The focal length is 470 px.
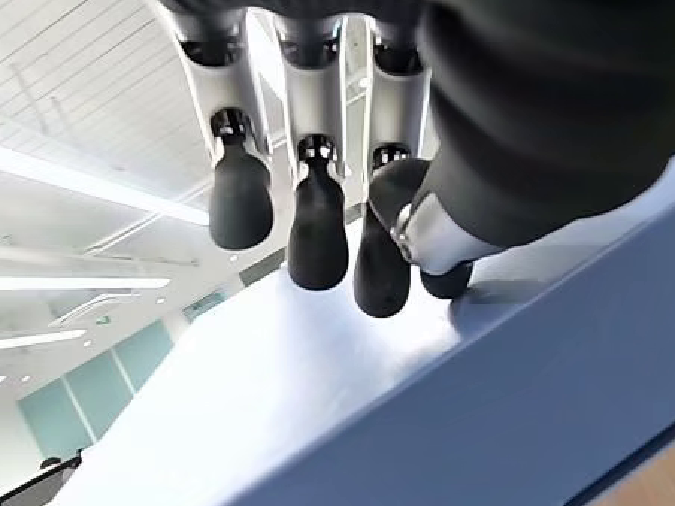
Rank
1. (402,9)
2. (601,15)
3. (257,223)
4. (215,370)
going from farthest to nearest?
(215,370)
(257,223)
(402,9)
(601,15)

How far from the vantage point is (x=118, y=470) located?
0.513ft

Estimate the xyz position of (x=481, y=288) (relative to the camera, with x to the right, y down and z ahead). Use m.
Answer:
(0.037, 0.009, 0.119)

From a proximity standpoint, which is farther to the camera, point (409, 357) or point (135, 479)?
point (135, 479)

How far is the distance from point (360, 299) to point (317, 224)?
0.079 ft

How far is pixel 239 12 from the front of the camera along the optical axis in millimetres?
116

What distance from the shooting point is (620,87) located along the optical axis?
0.049 m

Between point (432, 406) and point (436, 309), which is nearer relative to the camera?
point (432, 406)

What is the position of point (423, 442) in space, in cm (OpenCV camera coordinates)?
(1.8, 4.0, 9.6)

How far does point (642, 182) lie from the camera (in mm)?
60

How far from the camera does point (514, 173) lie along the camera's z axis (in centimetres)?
6.1

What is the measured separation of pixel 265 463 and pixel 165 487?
39 millimetres

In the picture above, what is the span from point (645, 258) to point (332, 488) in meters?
0.082

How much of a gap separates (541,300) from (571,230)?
3.1 centimetres

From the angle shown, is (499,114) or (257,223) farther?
(257,223)

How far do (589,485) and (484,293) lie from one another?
0.157ft

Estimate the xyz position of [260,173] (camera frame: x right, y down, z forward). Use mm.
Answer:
(-20, -20, 125)

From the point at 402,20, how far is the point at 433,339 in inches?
2.63

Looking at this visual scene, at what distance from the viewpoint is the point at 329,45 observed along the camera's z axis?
12.5 centimetres

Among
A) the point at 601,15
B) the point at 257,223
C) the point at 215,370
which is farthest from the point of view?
the point at 215,370

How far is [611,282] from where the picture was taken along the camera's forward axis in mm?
97

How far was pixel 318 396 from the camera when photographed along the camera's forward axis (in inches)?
4.59

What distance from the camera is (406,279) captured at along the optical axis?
122mm
